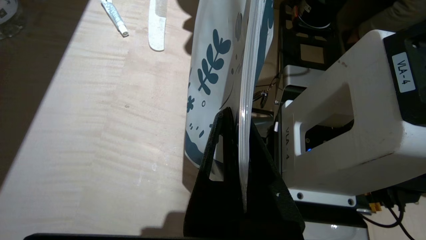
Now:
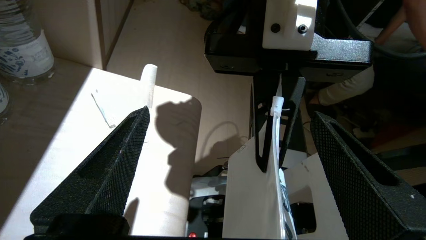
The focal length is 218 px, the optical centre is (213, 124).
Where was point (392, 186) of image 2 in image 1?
on the gripper
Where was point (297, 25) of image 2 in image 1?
out of view
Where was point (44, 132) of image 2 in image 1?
[58, 41]
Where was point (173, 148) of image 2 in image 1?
[189, 57]
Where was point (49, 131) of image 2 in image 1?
[63, 40]
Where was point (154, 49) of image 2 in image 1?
out of view
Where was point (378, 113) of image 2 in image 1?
out of view
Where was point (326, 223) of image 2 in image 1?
[365, 113]
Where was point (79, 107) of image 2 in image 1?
[90, 18]
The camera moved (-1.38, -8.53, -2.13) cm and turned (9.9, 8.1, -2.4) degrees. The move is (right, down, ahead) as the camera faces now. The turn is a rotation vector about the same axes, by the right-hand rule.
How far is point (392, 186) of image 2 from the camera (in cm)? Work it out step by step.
In image 1: it moves with the camera, so can't triangulate
Depth: about 7.5 cm
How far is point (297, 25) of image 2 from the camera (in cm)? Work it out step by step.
In image 1: out of view, so can't triangulate
Depth: about 12.7 cm
